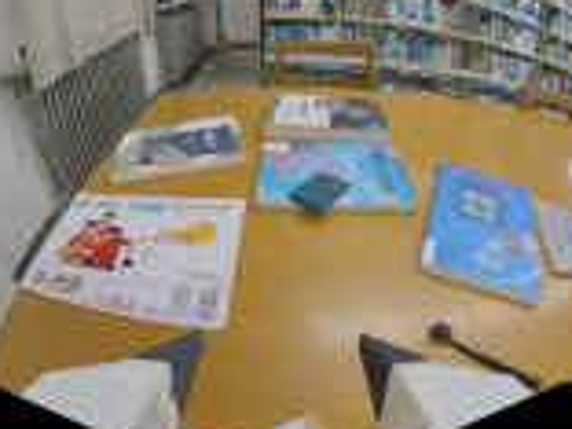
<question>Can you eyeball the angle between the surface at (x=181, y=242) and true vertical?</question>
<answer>88 degrees.</answer>
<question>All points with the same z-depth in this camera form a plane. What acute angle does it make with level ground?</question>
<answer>48 degrees.</answer>
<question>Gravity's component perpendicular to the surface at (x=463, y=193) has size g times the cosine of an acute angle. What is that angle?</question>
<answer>1 degree.</answer>
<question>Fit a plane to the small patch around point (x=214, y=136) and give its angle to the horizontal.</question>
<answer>1 degree.</answer>
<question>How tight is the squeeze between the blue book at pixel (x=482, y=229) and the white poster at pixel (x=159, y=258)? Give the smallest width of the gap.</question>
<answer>23.9 cm.</answer>
